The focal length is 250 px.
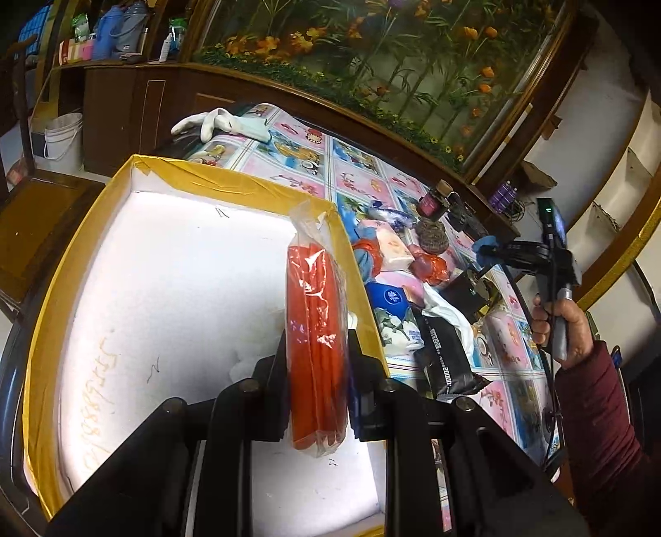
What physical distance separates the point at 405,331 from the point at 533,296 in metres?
1.55

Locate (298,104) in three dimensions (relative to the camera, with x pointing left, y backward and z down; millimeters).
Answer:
(93, -1061, -823)

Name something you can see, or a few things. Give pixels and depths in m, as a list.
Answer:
- black packet (446,355): 0.212 m
- white floor (165,298): 0.167 m

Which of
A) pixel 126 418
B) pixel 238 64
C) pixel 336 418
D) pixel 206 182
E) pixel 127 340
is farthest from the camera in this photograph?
pixel 238 64

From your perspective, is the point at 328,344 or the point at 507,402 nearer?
the point at 328,344

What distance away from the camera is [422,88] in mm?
1050

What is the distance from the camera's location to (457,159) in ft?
4.23

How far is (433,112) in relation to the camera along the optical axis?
3.768 feet

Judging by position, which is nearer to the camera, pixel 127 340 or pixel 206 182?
pixel 127 340

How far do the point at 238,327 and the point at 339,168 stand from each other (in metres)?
0.40

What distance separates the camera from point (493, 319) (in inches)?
14.95

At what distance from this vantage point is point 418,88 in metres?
1.05

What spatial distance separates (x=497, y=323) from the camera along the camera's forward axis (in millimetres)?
380

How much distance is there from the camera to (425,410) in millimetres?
62

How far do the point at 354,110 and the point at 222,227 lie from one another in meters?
1.24

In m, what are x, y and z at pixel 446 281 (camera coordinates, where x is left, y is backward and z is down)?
(-0.203, -0.365, 0.016)

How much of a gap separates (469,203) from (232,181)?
5.239 feet

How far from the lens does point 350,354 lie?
0.10 metres
